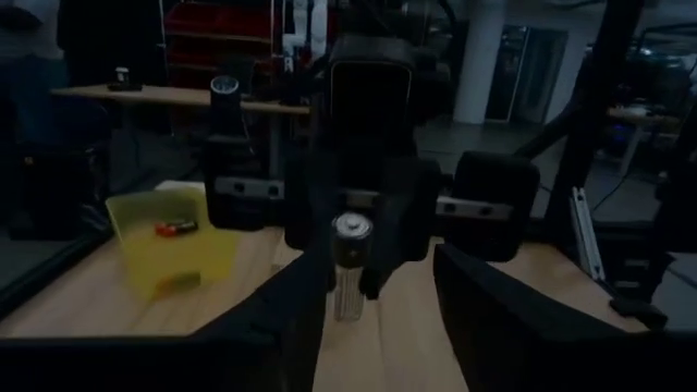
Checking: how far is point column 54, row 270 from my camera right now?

42.5 cm.

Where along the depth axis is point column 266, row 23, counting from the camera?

352.3 cm.

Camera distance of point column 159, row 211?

54.4 cm.

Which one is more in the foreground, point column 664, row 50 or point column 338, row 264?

Point column 338, row 264.

